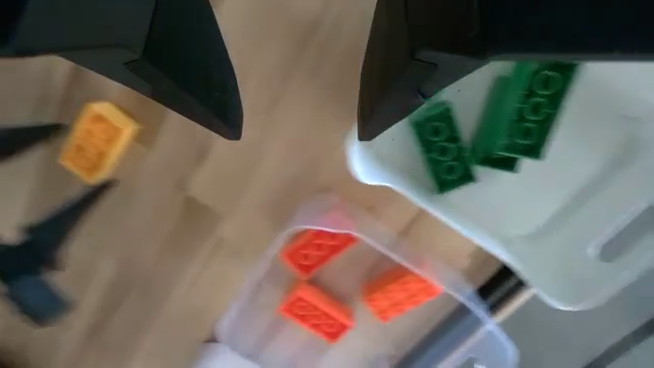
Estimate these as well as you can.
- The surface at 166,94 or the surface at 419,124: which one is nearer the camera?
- The surface at 166,94 sits closer.
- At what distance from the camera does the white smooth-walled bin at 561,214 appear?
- That's 272 mm.
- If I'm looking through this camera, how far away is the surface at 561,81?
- 204 mm.
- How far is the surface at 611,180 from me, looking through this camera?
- Roughly 252 mm.
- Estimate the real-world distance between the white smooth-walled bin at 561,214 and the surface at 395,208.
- I get 135 mm.
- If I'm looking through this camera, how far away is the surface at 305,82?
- I'd say 260 mm.
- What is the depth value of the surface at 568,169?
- The depth is 264 mm.
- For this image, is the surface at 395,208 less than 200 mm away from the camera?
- No
